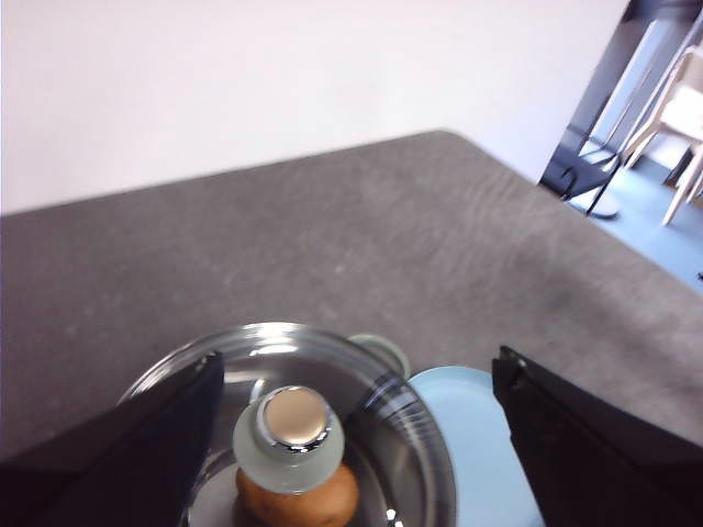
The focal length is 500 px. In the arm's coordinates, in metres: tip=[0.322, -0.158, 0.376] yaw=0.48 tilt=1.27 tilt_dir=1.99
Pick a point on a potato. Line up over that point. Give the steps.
Potato: at (327, 505)
Where the gripper would land: below the image
Error right in the image ≈ 0.024 m
Error up in the image ≈ 0.079 m
Image right, in the arm's axes = (cos(yaw), sin(yaw)) = (cos(0.48), sin(0.48)) = (0.887, 0.462)
Image up, in the arm's axes = (-sin(yaw), cos(yaw)) = (-0.462, 0.887)
Move = error right * image right + error up * image up = 0.024 * (0.887, 0.462) + 0.079 * (-0.462, 0.887) = (-0.015, 0.081) m
New position = tip + move = (0.322, -0.158) + (-0.015, 0.081) = (0.307, -0.077) m
Distance to move = sqrt((-0.015)^2 + 0.081^2) = 0.082 m
Lined up before moving (within 0.02 m)? 0.082 >= 0.02, so no
